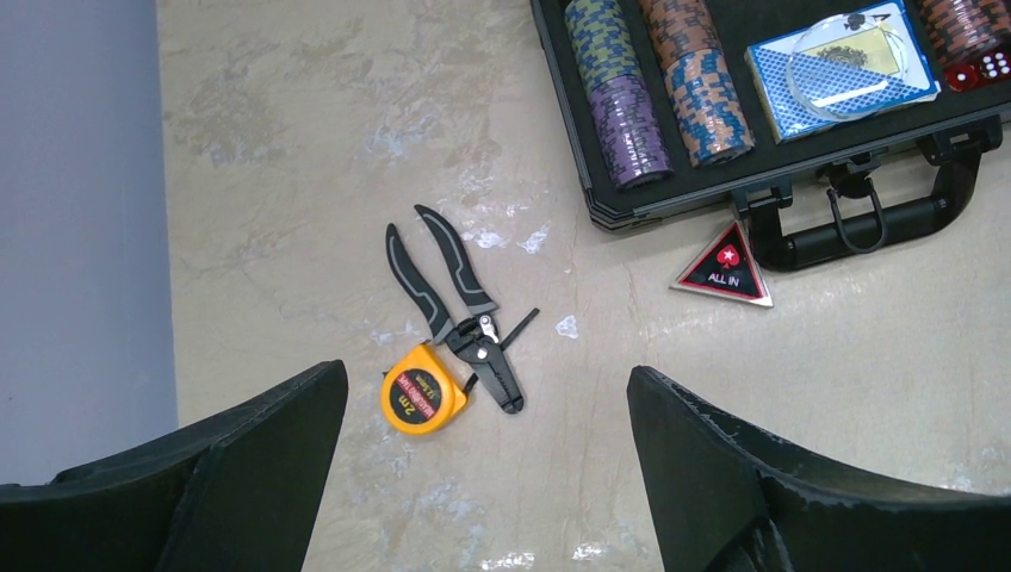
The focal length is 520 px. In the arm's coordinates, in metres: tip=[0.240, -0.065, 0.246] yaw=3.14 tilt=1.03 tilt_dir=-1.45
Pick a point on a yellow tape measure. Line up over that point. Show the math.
Yellow tape measure: at (422, 398)
Spot straight below the gripper: (564, 377)
Error right in the image ~ -0.101 m
Error up in the image ~ -0.015 m
Image right, in the arm's axes = (cos(yaw), sin(yaw)) = (cos(3.14), sin(3.14)) = (-1.000, 0.002)
Image up, in the arm's axes = (-sin(yaw), cos(yaw)) = (-0.002, -1.000)
Move = error right * image right + error up * image up = -0.101 * (-1.000, 0.002) + (-0.015) * (-0.002, -1.000) = (0.101, 0.015) m
New position = tip + move = (0.240, -0.065) + (0.101, 0.015) = (0.341, -0.050) m
Distance to move = sqrt(0.101**2 + 0.015**2) = 0.102 m
Lined up already (within 0.02 m)? 0.102 >= 0.02, so no
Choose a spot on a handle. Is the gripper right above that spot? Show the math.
Handle: at (478, 303)
Spot straight below the gripper: (564, 377)
Error right in the image ~ -0.062 m
Error up in the image ~ 0.055 m
Image right, in the arm's axes = (cos(yaw), sin(yaw)) = (cos(3.14), sin(3.14)) = (-1.000, 0.002)
Image up, in the arm's axes = (-sin(yaw), cos(yaw)) = (-0.002, -1.000)
Move = error right * image right + error up * image up = -0.062 * (-1.000, 0.002) + 0.055 * (-0.002, -1.000) = (0.062, -0.055) m
New position = tip + move = (0.240, -0.065) + (0.062, -0.055) = (0.302, -0.120) m
Distance to move = sqrt(0.062**2 + (-0.055)**2) = 0.083 m
Lined up (within 0.02 m)? 0.083 >= 0.02, so no
